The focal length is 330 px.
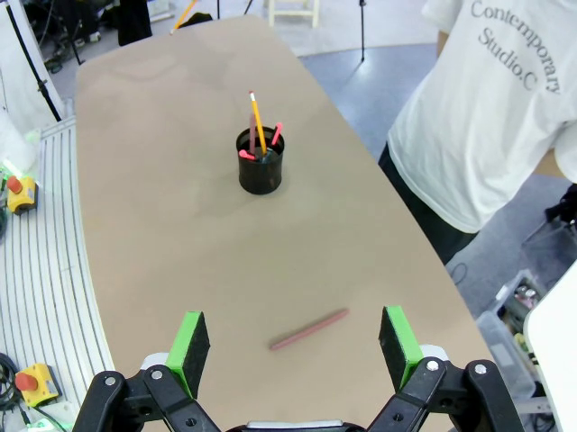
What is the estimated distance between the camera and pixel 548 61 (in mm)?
342

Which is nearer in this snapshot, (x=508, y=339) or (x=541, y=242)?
(x=508, y=339)

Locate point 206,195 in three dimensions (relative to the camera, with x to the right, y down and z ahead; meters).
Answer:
(-0.155, -0.061, 0.596)

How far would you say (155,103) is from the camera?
69.7 centimetres

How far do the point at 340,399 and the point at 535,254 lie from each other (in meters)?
1.921

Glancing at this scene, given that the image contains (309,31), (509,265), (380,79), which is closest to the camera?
(509,265)

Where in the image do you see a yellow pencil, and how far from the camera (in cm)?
[258, 121], 53.0 cm

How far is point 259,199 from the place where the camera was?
1.973 feet

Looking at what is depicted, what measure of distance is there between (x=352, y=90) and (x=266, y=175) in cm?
187.2

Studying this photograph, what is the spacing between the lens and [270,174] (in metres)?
0.559

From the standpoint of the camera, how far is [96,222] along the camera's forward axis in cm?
55.2

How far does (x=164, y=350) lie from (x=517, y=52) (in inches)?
29.49

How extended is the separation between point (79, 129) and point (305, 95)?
554mm

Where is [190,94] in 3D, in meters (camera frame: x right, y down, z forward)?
(-0.235, -0.319, 0.715)

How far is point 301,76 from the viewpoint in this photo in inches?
30.40

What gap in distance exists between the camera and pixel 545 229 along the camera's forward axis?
1.755 metres

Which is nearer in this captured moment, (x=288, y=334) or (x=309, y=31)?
(x=288, y=334)

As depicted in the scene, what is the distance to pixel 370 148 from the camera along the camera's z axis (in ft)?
6.248
